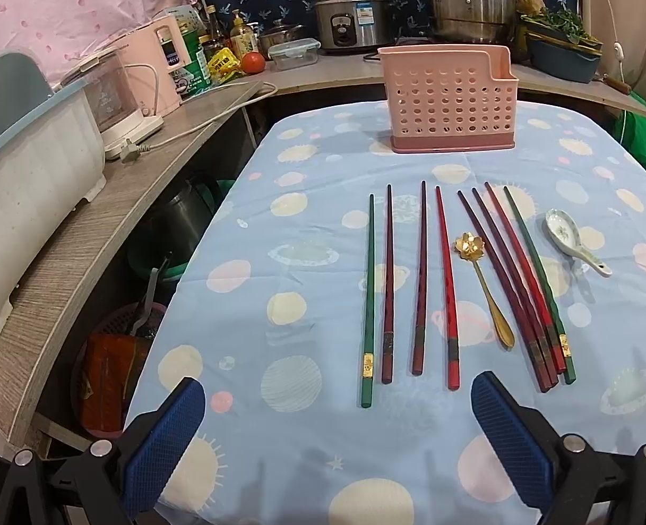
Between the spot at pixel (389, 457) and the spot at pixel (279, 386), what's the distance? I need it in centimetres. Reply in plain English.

It's about 9.6 centimetres.

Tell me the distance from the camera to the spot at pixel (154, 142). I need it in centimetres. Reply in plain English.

Somewhere near 51.4 centimetres.

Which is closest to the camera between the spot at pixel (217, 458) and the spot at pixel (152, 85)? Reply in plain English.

I'd say the spot at pixel (217, 458).

